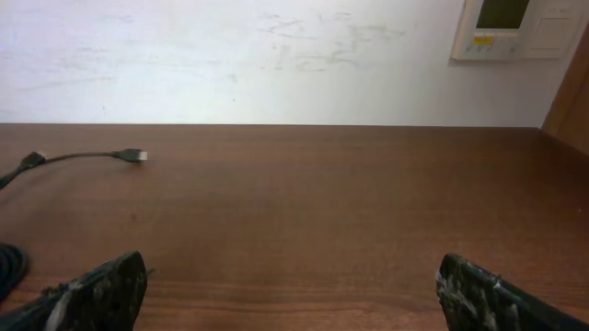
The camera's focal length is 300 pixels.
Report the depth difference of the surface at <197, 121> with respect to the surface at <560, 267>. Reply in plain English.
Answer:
The distance from the camera to the surface at <197, 121> exceeds that to the surface at <560, 267> by 30.7 centimetres.
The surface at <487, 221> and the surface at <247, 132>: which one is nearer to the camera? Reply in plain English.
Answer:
In the comparison between the surface at <487, 221> and the surface at <247, 132>, the closer to the camera is the surface at <487, 221>.
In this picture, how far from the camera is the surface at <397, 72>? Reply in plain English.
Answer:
The surface at <397, 72> has a depth from the camera of 58.1 centimetres.
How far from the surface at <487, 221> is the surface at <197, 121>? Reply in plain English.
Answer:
Measured in 3D, the distance from the surface at <197, 121> to the surface at <487, 221> is 53.2 centimetres.
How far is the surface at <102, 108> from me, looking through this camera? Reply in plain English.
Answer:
The surface at <102, 108> has a depth from the camera of 60.0 centimetres.
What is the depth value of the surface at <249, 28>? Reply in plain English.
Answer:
Looking through the camera, the surface at <249, 28> is about 53.5 centimetres away.
